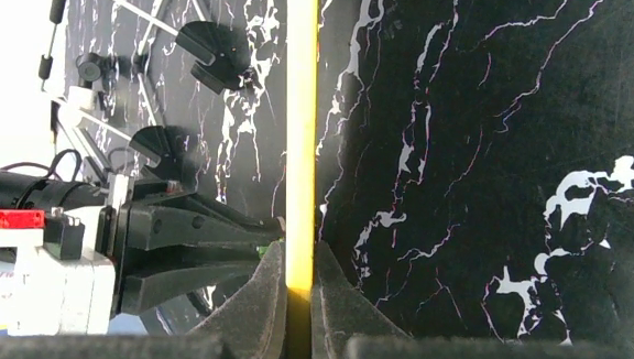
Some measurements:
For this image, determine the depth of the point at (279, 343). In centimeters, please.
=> 7.4
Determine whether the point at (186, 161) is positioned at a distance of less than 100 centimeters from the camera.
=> Yes
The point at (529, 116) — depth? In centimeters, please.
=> 21.6
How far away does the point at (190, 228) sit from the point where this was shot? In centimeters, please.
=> 27.7
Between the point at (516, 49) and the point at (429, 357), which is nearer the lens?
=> point at (429, 357)
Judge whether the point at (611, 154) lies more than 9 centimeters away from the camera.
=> Yes
